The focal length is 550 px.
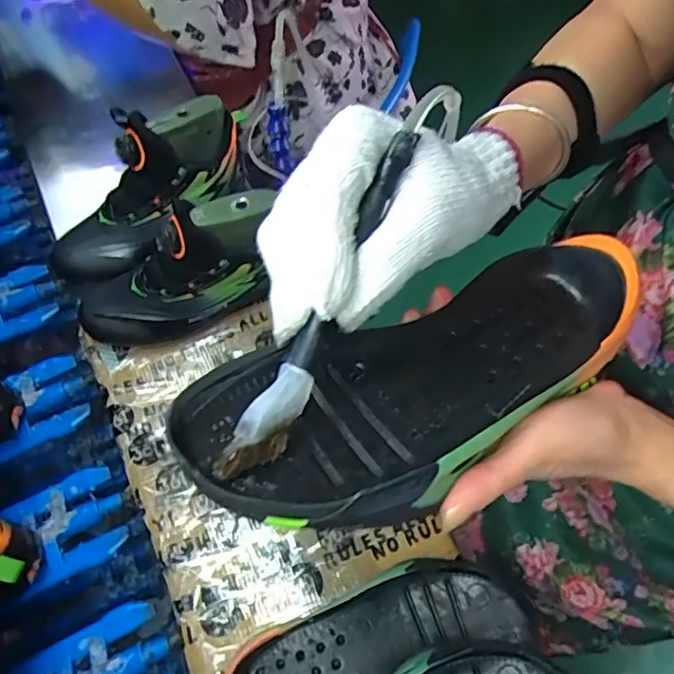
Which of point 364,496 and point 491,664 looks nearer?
point 364,496

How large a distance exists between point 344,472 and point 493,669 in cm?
26.1

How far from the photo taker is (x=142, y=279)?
56.5 centimetres

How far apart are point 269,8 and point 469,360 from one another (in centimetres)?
74.2

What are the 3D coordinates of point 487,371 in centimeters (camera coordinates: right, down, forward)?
(7.9, 1.8, 29.1)

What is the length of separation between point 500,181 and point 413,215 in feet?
0.224

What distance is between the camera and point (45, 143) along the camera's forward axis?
2.481 feet

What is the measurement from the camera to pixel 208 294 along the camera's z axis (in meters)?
0.565

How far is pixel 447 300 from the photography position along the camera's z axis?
1.006 ft

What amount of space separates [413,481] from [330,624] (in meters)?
0.278

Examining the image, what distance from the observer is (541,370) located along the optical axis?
0.944ft

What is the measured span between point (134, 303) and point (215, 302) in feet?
0.266

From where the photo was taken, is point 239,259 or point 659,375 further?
point 239,259

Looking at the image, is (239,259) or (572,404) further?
(239,259)

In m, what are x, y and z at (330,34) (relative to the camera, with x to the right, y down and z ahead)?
(-0.010, -0.495, 0.903)

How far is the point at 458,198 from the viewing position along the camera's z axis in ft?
0.813

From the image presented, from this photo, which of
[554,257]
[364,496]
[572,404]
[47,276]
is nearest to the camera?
[364,496]

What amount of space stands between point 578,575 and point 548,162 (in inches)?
15.55

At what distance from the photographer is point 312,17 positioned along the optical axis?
2.808 feet

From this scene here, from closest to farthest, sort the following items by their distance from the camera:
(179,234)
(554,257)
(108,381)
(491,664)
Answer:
(554,257), (491,664), (179,234), (108,381)

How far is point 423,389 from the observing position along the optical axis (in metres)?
0.282

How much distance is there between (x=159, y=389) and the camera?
1.850ft

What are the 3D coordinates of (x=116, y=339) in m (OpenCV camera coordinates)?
(-0.228, 0.002, 0.569)
